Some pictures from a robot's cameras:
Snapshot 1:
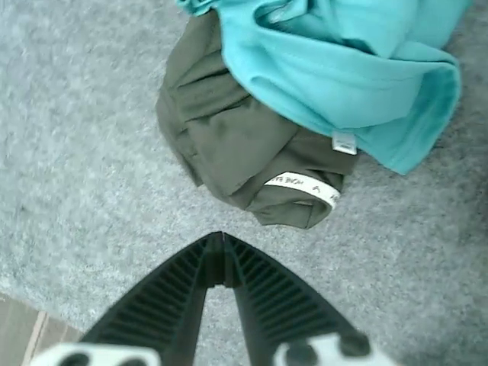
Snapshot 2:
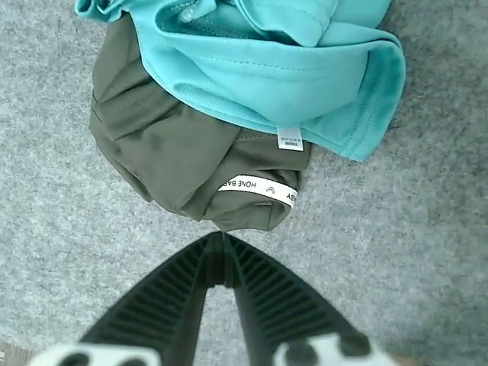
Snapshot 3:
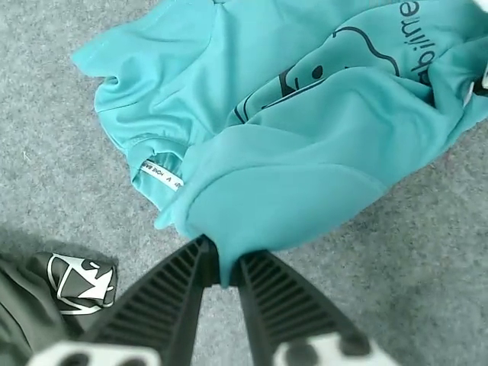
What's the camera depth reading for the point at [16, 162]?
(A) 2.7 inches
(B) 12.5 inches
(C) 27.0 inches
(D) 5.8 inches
B
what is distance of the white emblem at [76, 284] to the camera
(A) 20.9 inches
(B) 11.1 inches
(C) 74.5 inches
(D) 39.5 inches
B
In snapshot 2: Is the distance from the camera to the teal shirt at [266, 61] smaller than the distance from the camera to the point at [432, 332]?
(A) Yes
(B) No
A
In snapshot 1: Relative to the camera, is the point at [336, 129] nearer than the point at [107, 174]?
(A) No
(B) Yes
B
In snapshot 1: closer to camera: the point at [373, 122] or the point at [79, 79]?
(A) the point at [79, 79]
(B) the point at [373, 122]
B
